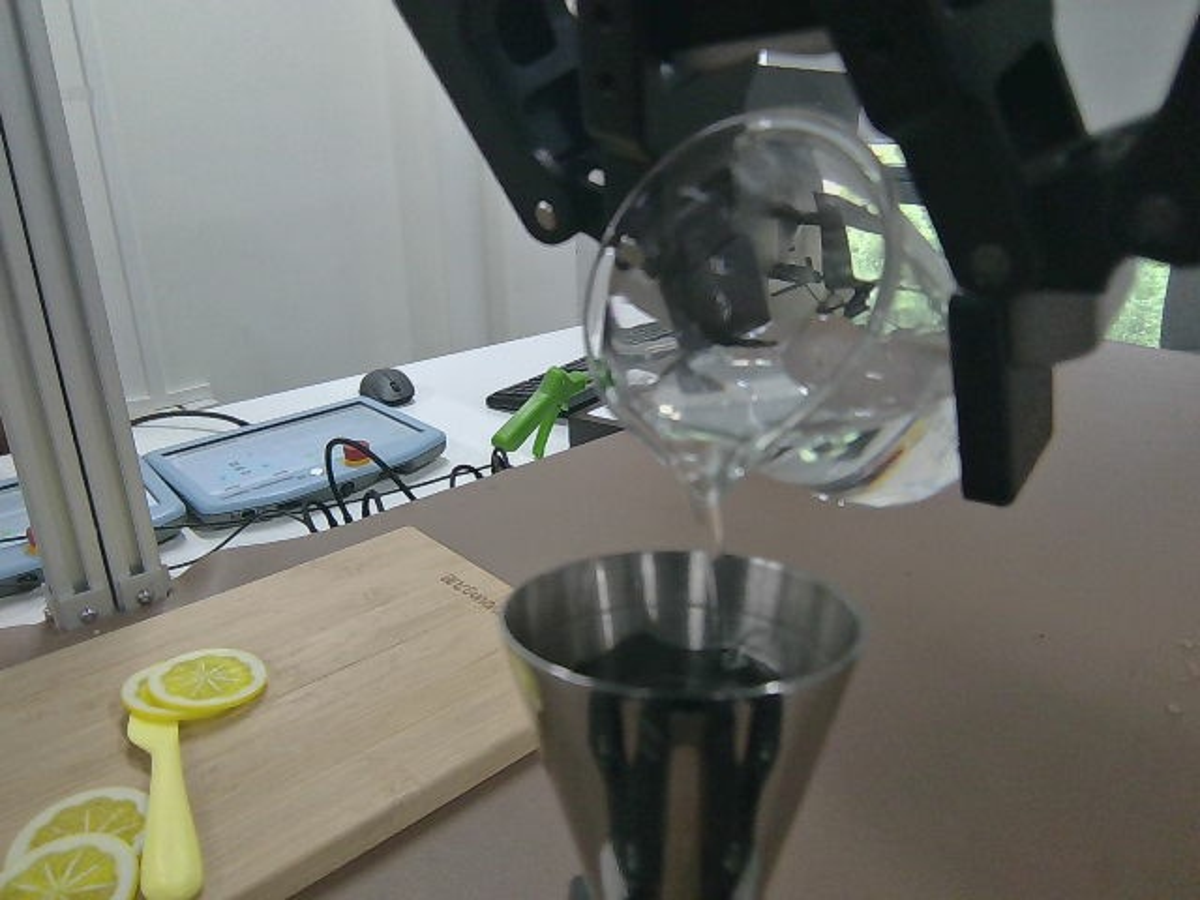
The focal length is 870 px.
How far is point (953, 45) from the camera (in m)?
0.123
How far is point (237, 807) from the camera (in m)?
0.385
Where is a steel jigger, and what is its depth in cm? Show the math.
Position in the image: (679, 734)
Opposite edges: (537, 724), (833, 724)
Span in the image = 833 - 537 = 296 px
Physical span ~ 3.8 cm
Depth = focal length * physical span / span in the image = 870 * 3.8 / 296 = 11.2 cm
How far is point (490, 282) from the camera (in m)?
2.729
